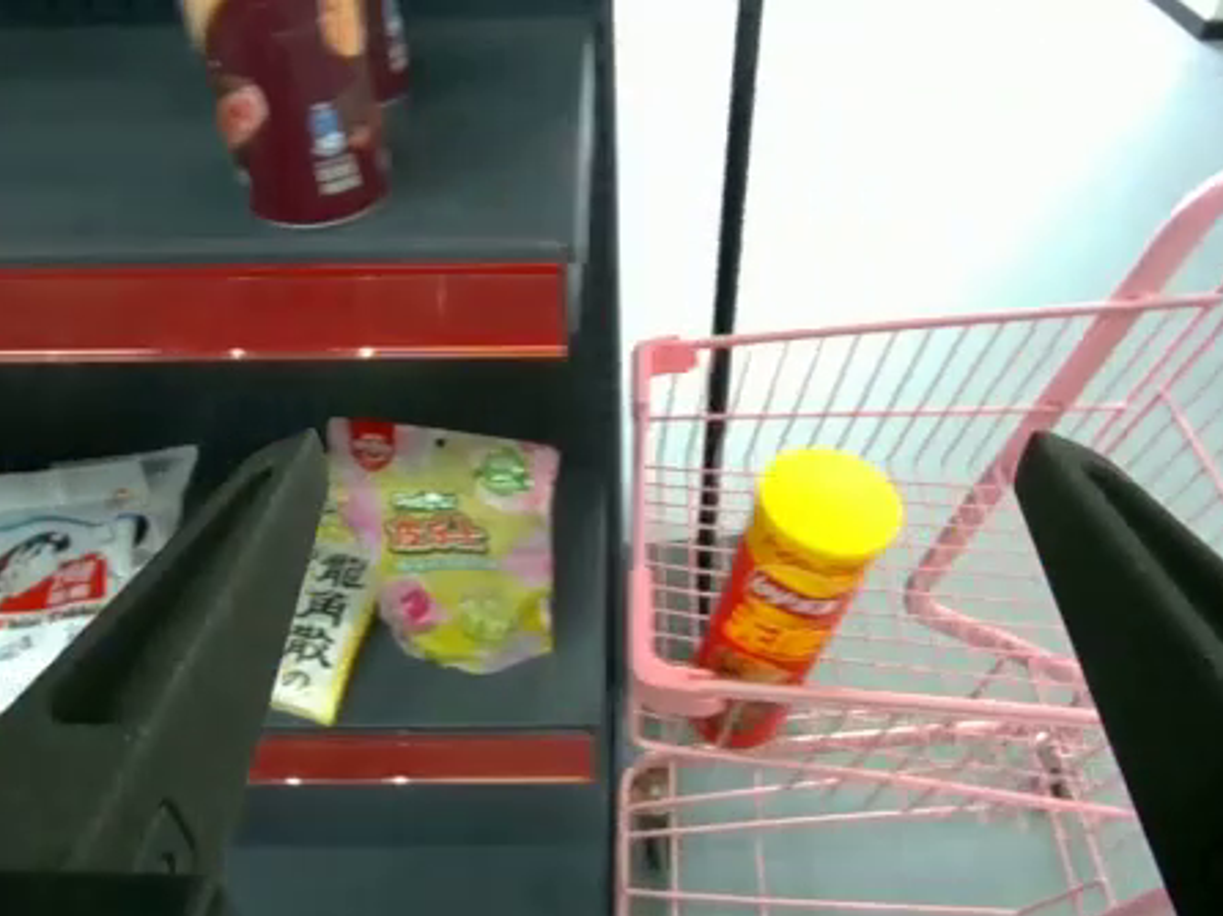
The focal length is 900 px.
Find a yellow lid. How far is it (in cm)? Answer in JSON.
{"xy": [829, 497], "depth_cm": 43.3}
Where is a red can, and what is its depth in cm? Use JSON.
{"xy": [300, 111], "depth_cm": 35.6}
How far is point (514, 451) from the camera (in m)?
0.623
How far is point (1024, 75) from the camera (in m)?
2.597
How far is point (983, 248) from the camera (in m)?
2.090
